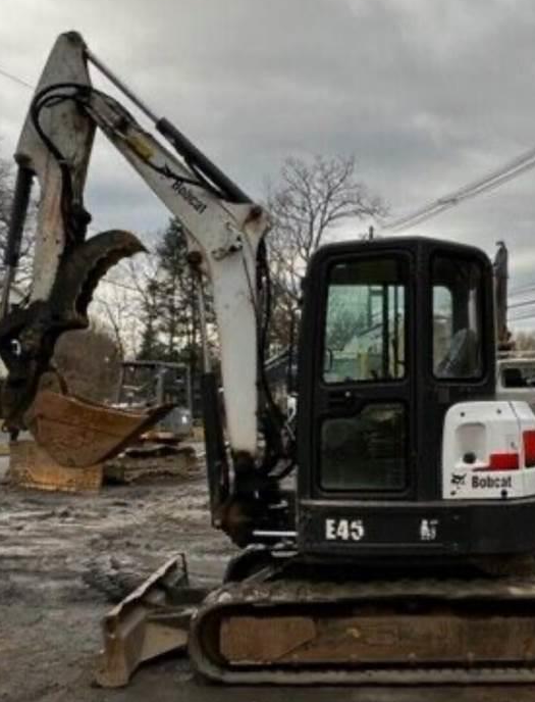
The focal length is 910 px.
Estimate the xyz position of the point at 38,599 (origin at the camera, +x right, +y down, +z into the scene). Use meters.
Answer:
(-2.03, 2.20, 8.10)

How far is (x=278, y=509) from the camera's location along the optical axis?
6255mm

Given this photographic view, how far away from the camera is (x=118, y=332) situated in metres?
63.4

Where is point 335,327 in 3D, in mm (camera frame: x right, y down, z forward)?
(419, -144, 5584)

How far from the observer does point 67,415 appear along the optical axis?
5891 millimetres

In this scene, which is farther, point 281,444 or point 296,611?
point 281,444

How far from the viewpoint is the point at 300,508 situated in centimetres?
555

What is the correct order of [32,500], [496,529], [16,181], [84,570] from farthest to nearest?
[32,500] → [84,570] → [16,181] → [496,529]

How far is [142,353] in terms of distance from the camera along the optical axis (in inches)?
2310

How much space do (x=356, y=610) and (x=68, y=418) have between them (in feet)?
7.16

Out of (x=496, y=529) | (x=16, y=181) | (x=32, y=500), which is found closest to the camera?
(x=496, y=529)

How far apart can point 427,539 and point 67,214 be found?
3.08 metres

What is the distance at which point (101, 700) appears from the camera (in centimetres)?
522

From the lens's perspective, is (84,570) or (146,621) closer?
(146,621)

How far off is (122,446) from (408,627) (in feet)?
7.14

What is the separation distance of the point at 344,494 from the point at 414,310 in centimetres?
119

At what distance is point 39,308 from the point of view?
19.6 ft

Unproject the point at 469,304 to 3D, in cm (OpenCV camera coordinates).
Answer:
(126, -29, 567)

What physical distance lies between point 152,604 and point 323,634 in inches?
57.4

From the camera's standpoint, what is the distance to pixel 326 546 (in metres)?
5.41

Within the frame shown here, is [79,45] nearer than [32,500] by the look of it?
Yes

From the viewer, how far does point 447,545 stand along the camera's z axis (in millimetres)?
5302

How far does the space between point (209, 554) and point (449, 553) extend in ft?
17.2
